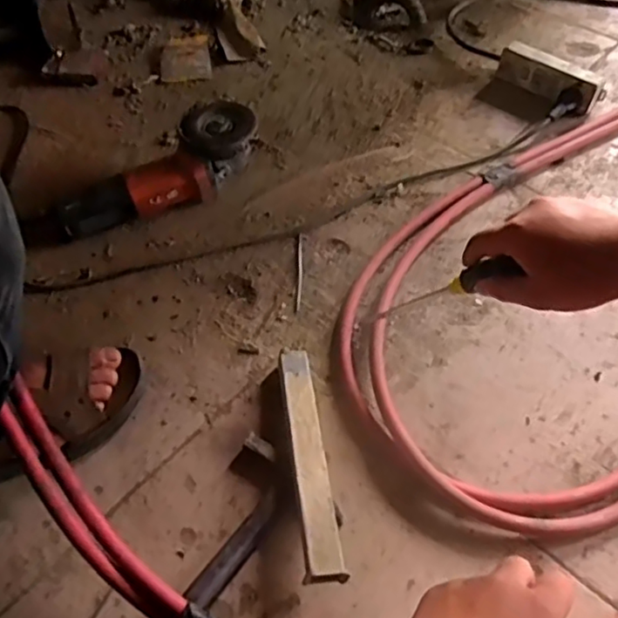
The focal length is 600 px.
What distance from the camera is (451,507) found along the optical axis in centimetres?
56.6

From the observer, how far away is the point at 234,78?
37.90 inches

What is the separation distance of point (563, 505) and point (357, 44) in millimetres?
800

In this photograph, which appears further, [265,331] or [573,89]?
[573,89]

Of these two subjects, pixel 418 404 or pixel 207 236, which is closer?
pixel 418 404

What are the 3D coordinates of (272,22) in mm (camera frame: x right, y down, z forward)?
(-63, -492, 1039)

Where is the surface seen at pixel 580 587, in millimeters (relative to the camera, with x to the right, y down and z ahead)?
(236, 242, 528)

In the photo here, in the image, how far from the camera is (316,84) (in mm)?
934

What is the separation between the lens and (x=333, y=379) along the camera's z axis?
0.644 meters

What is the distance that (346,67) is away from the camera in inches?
38.45

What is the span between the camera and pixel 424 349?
66.4cm

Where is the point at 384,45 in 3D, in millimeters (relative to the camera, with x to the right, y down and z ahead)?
(127, -441, 1016)

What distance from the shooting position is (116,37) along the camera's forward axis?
1.021 m

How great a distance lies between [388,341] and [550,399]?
17.8 centimetres

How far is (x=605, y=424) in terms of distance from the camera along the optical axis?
61.5 centimetres

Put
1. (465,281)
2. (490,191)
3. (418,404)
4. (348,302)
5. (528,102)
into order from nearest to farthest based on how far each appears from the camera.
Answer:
1. (465,281)
2. (418,404)
3. (348,302)
4. (490,191)
5. (528,102)

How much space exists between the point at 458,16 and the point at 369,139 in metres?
0.354

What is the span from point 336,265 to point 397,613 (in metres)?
0.385

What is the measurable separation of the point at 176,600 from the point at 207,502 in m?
0.102

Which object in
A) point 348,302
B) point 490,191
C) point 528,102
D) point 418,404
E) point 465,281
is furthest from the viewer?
point 528,102

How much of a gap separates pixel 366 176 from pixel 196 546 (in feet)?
1.678

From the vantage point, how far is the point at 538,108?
0.909m

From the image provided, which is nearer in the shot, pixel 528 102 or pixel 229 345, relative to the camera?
pixel 229 345
